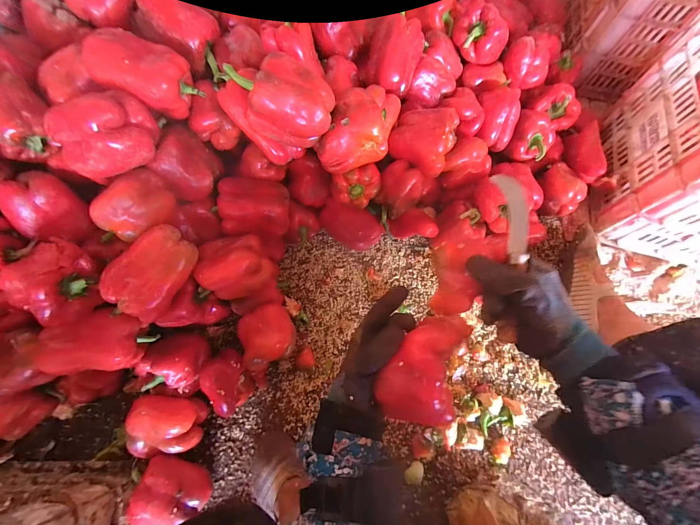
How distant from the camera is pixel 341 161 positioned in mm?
456

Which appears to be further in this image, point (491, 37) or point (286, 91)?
point (491, 37)

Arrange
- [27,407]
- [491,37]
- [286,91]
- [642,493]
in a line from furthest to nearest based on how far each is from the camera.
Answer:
1. [491,37]
2. [27,407]
3. [286,91]
4. [642,493]

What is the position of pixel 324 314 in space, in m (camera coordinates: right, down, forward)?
(-0.050, 0.101, 0.589)

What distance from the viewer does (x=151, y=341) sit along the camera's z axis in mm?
479

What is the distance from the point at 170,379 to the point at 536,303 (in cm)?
51.4

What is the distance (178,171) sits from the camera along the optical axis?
18.12 inches

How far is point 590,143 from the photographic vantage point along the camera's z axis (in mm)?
615

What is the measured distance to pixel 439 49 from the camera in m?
0.59

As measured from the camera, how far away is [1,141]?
39.6cm

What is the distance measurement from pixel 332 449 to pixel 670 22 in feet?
3.25

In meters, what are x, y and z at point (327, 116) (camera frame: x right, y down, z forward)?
(-0.030, -0.193, 0.400)

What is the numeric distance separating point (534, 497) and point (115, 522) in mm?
633

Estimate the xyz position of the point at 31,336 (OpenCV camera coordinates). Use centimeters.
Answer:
(-47.7, 11.0, 45.3)

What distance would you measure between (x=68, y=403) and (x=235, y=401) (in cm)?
28.4

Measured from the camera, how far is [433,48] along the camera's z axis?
584mm

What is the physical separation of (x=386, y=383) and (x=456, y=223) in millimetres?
362

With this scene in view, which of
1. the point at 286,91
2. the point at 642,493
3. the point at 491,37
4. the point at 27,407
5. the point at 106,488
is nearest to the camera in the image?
the point at 642,493

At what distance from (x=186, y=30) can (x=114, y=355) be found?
1.618 feet

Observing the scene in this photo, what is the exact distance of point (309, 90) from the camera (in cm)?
38.1

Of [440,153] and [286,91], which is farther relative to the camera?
[440,153]

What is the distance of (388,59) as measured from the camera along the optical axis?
1.649 feet
